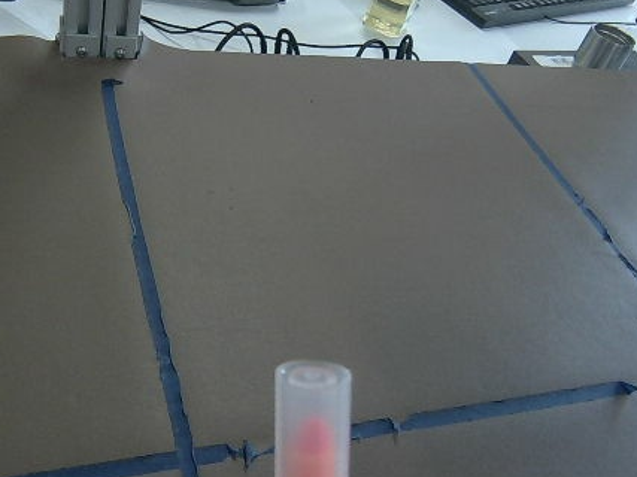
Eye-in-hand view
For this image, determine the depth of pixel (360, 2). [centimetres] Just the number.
103.3
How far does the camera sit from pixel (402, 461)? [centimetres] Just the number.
40.0
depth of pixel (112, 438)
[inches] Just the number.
14.1
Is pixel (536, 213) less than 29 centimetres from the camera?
No
